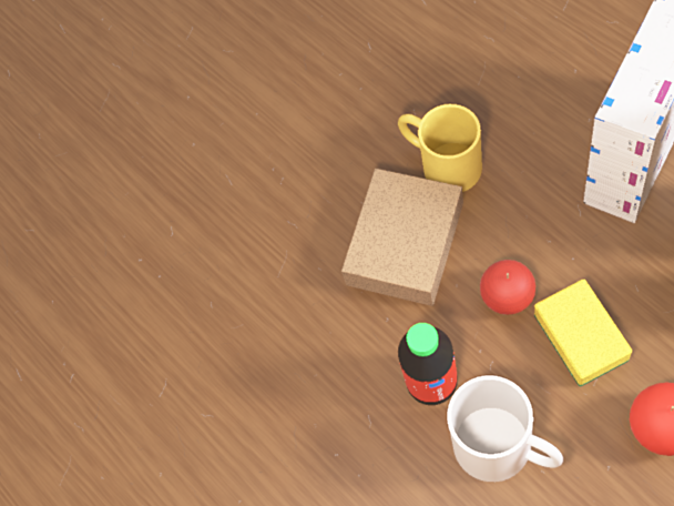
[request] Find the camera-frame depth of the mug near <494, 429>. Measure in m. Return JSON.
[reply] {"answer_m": 1.22}
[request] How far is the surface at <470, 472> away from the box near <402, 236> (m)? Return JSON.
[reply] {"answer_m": 0.27}
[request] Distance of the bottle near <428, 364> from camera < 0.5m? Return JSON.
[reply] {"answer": false}
